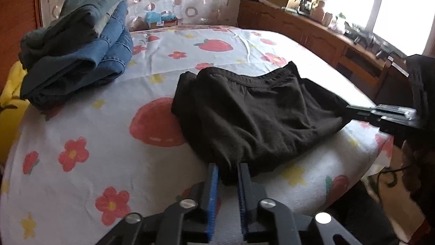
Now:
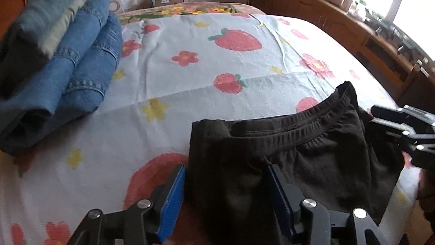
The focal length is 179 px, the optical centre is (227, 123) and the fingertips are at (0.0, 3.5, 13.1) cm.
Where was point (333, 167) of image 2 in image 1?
[274, 105]
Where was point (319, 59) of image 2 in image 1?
[279, 56]
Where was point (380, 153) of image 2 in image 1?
[322, 102]
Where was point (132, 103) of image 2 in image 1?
[142, 76]
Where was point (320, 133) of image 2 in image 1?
[264, 86]
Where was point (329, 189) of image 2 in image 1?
[271, 114]
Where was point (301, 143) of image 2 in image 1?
[249, 86]
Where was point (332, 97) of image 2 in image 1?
[276, 70]
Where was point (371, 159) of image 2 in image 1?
[307, 101]
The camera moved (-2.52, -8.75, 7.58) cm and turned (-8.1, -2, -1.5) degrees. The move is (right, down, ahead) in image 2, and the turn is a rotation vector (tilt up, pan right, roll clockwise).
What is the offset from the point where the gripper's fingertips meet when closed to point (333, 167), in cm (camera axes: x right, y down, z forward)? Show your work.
In image 1: (274, 105)
Lens distortion: too large to triangulate
Estimated depth ≈ 12.7 cm
Right of the camera ≈ 8.8 cm
Down from the camera ≈ 3.7 cm
From the fingertips = (right, down, depth) - fingertips = (8.8, 3.7, 12.7) - (0.0, 3.5, 13.1) = (8.8, 0.2, -0.4) cm
Is that point where the fingertips would close? no
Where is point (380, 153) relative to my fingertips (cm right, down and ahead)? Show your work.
In image 1: (322, 102)
Lens distortion: too large to triangulate
Estimated depth ≈ 13.8 cm
Right of the camera ≈ 16.3 cm
Down from the camera ≈ 3.3 cm
From the fingertips = (right, down, depth) - fingertips = (16.3, 3.3, 13.8) - (0.0, 3.5, 13.1) = (16.3, -0.2, 0.7) cm
Is that point where the fingertips would close? no
